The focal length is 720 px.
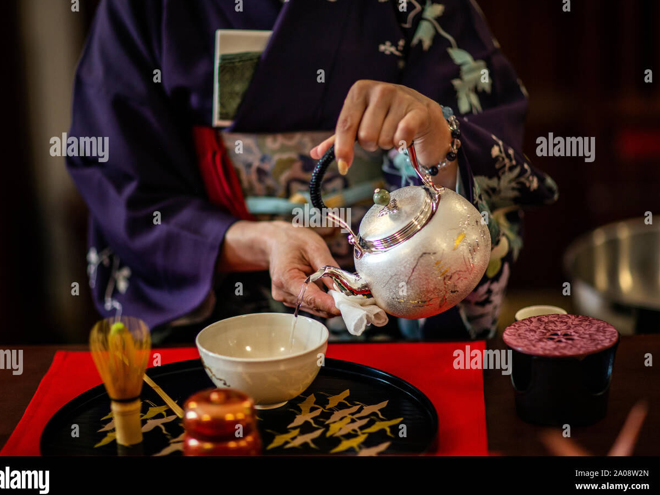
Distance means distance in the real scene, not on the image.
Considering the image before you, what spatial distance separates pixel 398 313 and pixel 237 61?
1.69ft

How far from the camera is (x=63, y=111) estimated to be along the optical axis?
2.04m

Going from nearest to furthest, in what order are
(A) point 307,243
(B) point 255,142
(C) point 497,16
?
(A) point 307,243 < (B) point 255,142 < (C) point 497,16

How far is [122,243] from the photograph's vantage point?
109 centimetres

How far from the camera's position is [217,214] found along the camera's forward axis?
1.04m

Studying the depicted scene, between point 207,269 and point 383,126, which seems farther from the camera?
point 207,269

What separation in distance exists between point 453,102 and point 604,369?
1.58 feet

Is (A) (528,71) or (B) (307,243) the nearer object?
(B) (307,243)

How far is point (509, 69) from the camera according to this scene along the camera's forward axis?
1.08 metres

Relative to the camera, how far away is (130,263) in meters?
1.12

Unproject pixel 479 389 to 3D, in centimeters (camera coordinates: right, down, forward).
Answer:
(16, 15, 78)

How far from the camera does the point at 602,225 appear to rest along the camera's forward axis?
263cm

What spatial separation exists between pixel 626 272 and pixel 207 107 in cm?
117

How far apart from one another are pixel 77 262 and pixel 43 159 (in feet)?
1.15

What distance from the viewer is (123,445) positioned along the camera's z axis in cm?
66

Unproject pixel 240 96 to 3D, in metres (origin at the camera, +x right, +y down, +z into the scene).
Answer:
(-0.13, -0.22, 1.05)

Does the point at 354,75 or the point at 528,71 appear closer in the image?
the point at 354,75

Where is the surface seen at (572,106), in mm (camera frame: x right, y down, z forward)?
(849, -494, 2521)

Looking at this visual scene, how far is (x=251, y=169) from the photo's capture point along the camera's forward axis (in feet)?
3.58

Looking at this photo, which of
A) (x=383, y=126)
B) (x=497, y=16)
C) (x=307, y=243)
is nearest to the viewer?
(x=383, y=126)

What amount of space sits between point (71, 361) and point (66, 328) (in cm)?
138

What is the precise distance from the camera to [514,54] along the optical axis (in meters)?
2.50

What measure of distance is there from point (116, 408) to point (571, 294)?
5.98ft
